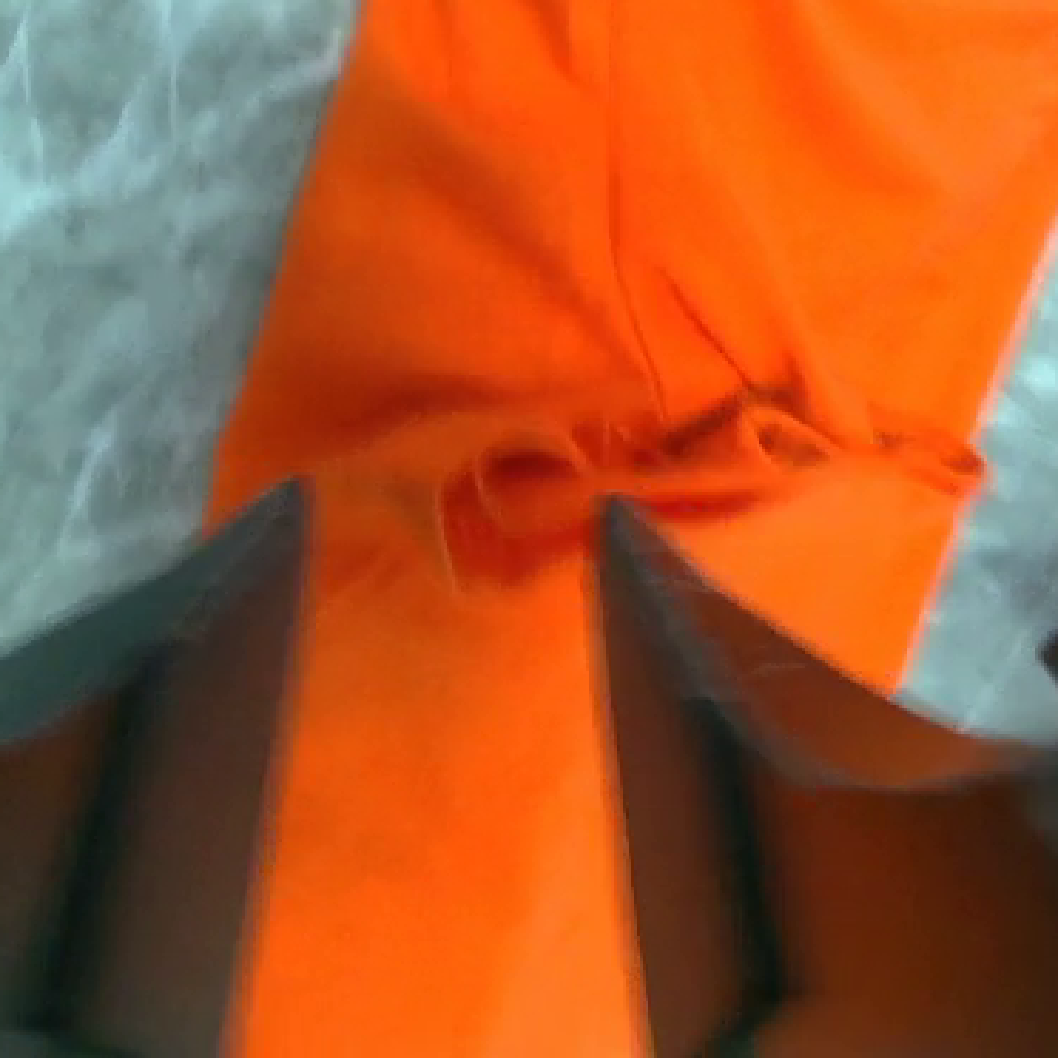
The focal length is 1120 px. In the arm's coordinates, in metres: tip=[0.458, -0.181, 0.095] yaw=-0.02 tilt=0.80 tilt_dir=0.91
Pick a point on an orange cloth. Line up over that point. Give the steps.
Orange cloth: at (760, 18)
Going straight down, the gripper lands at: (260, 384)
Offset right in the picture ≈ 0.107 m
Offset up in the picture ≈ 0.069 m
Picture right, in the arm's axes = (cos(yaw), sin(yaw)) = (cos(-0.02), sin(-0.02)) = (1.000, -0.020)
Picture up, in the arm's axes = (-sin(yaw), cos(yaw)) = (0.020, 1.000)
Move = offset right × picture right + offset up × picture up = 0.107 × (1.000, -0.020) + 0.069 × (0.020, 1.000) = (0.108, 0.067) m
New position = tip + move = (0.458, -0.181) + (0.108, 0.067) = (0.566, -0.114) m
Distance to move = √(0.108² + 0.067²) = 0.127 m
Lined up before moving (within 0.02 m)? 0.127 ≥ 0.02, so no
